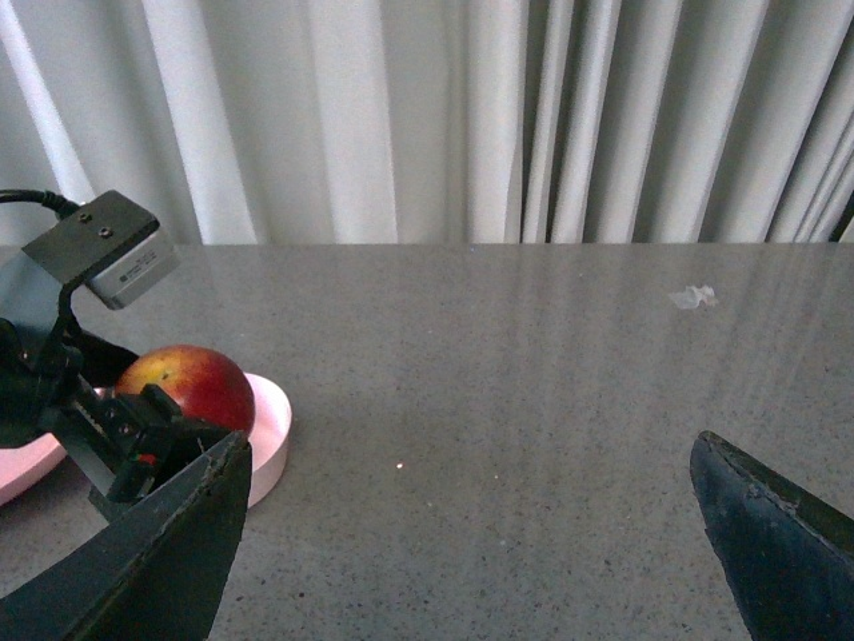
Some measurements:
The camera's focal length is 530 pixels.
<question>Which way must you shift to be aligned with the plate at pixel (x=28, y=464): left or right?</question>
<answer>left</answer>
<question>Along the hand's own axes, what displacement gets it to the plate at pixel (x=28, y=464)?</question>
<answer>28.7cm to the left / 19.7cm down / 19.4cm forward</answer>
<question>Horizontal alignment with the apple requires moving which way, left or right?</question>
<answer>left</answer>
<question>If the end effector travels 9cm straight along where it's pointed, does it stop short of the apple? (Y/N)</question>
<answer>Y</answer>
